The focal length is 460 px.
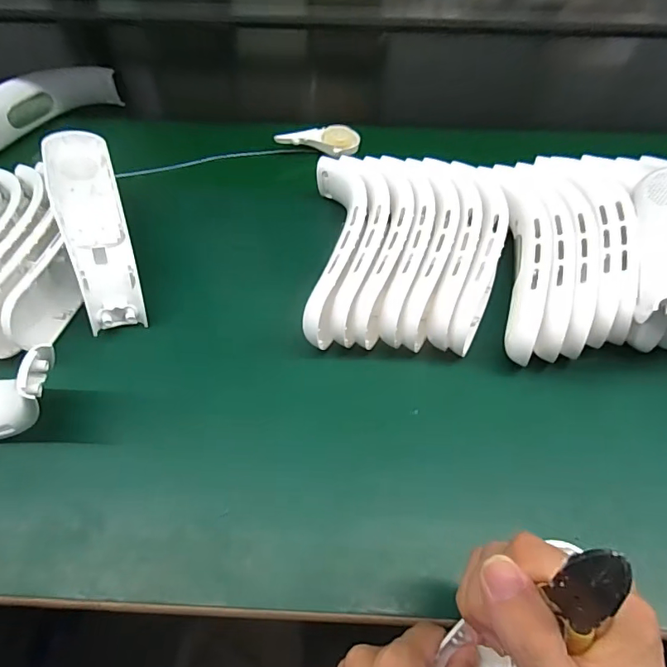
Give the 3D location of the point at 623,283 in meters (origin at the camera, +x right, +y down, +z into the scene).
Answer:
(0.217, -0.036, 0.360)

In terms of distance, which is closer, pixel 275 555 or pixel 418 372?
pixel 275 555

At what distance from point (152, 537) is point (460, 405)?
235 millimetres

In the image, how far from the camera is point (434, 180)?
1.391 ft

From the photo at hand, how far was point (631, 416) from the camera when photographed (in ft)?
1.126

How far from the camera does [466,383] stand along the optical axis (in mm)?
360

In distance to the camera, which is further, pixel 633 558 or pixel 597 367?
pixel 597 367

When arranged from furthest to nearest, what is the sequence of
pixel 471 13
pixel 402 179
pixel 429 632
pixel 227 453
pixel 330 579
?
1. pixel 471 13
2. pixel 402 179
3. pixel 227 453
4. pixel 330 579
5. pixel 429 632

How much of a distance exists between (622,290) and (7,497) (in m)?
0.460

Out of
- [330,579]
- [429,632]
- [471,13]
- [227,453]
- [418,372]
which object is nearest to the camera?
[429,632]

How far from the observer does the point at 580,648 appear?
0.568 feet

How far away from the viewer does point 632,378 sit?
0.366 meters

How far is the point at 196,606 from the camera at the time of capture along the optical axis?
0.857 ft

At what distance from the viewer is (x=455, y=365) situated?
367mm

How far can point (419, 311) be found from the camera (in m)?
0.342

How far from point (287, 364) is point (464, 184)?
22.6 centimetres

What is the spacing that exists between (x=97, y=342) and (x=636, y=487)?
0.411m

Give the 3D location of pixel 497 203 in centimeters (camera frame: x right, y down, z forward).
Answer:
(13.8, -10.8, 40.6)

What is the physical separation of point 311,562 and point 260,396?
0.126 meters

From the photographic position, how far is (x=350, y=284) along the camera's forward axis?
1.162 ft

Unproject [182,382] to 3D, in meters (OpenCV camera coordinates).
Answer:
(-0.120, 0.040, 0.355)

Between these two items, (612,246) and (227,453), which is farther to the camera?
(612,246)

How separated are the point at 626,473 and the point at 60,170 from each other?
0.507m
